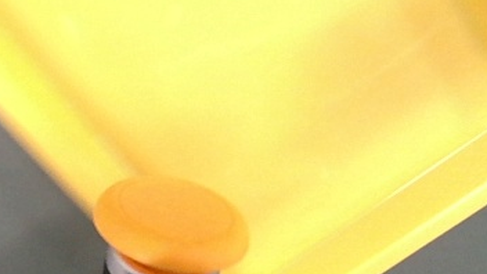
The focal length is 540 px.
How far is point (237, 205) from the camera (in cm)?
34.5
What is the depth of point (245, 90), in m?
0.32
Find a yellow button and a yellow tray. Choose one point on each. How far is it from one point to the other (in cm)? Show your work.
Yellow button: at (168, 224), depth ≈ 13.4 cm
Yellow tray: at (266, 0), depth ≈ 30.2 cm
Gap across the image ≈ 11.3 cm
Depth gap = 30.2 − 13.4 = 16.8 cm
Total distance = √(gap across the image² + depth gap²) = √(11.3² + 16.8²) = 20.2 cm
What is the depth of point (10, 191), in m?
0.33
